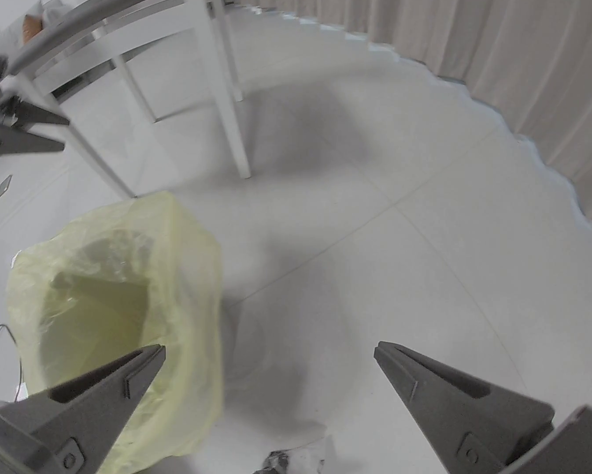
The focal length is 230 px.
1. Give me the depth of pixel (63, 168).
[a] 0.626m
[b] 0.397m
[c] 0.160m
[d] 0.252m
[a] 0.626m
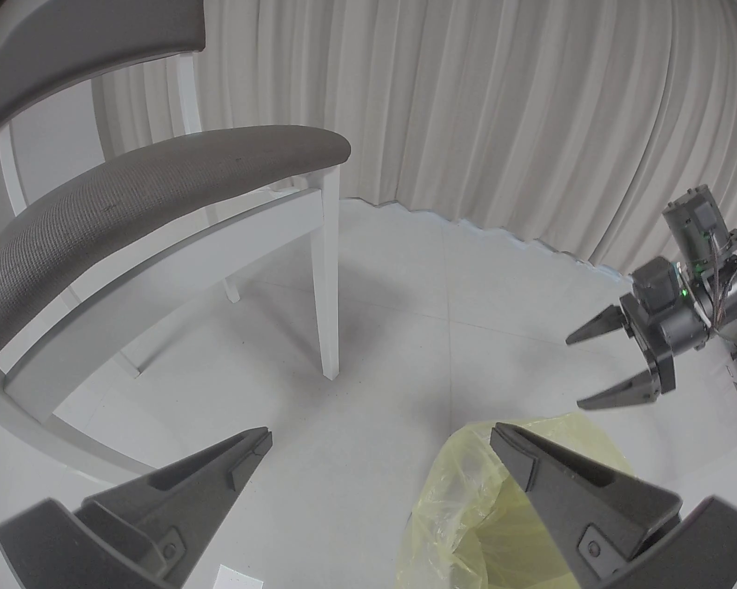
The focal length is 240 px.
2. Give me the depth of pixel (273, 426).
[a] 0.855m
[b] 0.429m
[b] 0.429m
